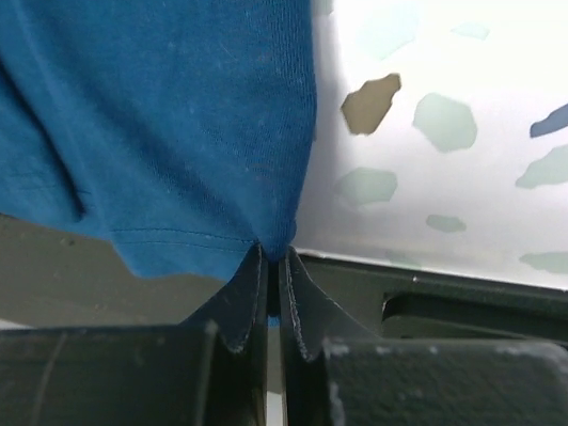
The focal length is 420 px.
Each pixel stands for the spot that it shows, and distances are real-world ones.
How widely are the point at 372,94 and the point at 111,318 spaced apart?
20.4 centimetres

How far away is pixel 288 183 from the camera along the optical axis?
0.127 m

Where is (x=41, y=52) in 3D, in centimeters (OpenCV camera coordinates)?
(-7.4, -4.9, 12.4)

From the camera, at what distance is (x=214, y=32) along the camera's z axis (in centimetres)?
10.7

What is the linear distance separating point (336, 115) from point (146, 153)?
65 mm

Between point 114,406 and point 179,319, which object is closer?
point 114,406

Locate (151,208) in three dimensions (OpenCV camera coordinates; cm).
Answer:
(-4.9, -0.2, 15.4)

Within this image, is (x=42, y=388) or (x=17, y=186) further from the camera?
(x=17, y=186)

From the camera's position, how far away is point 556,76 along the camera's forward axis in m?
0.092

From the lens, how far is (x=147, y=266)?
0.175m

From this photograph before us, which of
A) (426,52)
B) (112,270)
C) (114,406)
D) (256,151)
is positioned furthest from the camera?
(112,270)

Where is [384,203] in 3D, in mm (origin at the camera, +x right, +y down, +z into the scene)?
(31, -3, 131)

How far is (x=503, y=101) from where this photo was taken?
0.325 ft

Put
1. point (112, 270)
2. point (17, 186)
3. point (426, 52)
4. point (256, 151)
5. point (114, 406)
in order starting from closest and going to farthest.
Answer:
point (114, 406) → point (426, 52) → point (256, 151) → point (17, 186) → point (112, 270)

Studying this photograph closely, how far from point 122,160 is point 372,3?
94mm

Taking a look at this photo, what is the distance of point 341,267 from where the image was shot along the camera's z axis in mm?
155

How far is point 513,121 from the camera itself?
10.2cm

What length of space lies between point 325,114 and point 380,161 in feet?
0.070

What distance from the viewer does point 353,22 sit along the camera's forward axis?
0.319ft

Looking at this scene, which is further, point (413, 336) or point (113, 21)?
point (113, 21)

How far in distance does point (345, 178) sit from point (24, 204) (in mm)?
142

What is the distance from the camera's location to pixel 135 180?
0.482ft

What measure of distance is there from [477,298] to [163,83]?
0.402 ft
